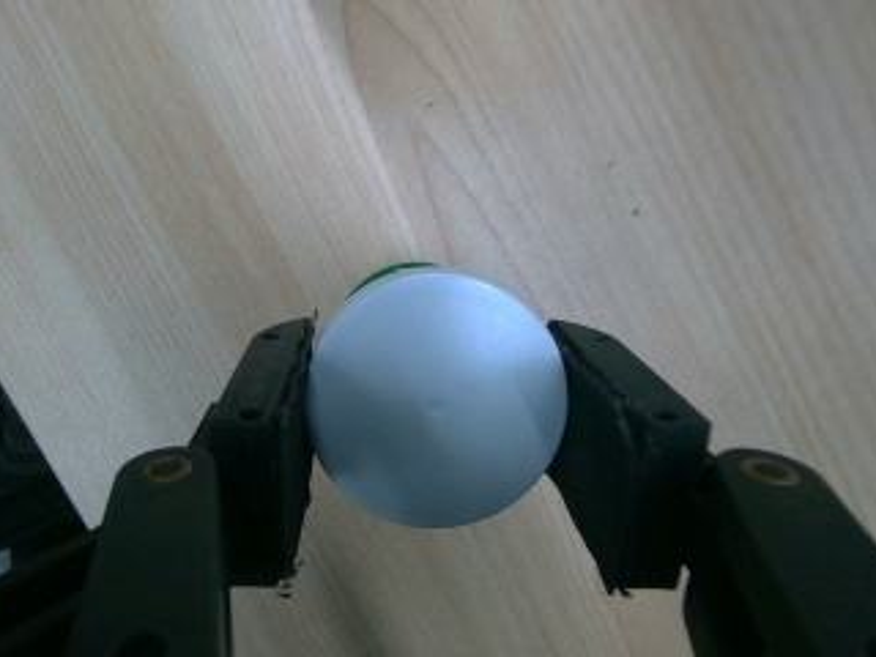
Prompt: the round cap how wide
(Unit: centimeters)
Response: 3.7 centimeters

Prompt: If I'm looking through this camera, how far away is the round cap in centimeters?
Response: 8.0 centimeters

